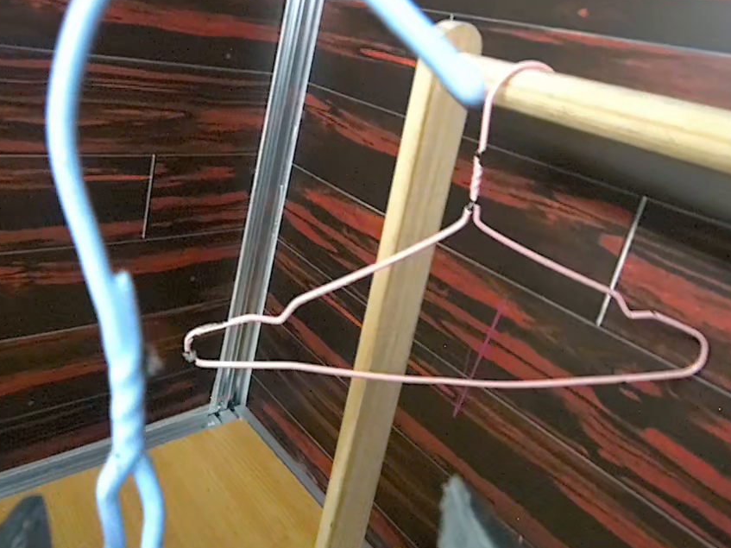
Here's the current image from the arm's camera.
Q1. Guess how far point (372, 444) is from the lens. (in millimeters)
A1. Roughly 566mm

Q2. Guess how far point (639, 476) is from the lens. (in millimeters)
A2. Roughly 586mm

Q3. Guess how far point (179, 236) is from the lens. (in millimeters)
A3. Roughly 787mm

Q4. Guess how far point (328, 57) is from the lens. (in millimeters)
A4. Roughly 758mm

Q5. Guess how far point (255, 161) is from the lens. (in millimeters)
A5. Roughly 832mm

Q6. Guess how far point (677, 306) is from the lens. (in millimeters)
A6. Roughly 543mm

